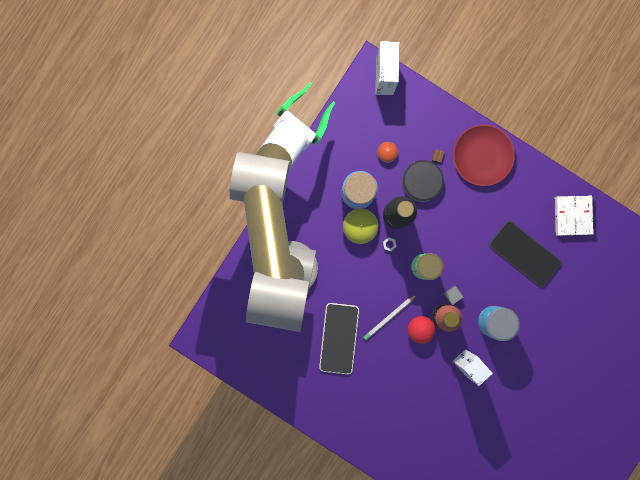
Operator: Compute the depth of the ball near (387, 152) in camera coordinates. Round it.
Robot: I'd say 7 feet.
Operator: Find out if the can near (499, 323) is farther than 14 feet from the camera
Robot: no
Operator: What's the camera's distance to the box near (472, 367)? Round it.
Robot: Looks like 7 feet.
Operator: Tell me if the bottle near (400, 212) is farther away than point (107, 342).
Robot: no
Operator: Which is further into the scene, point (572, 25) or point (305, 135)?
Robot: The more distant is point (572, 25).
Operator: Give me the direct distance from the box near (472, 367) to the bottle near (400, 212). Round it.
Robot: They're about 1 foot apart.
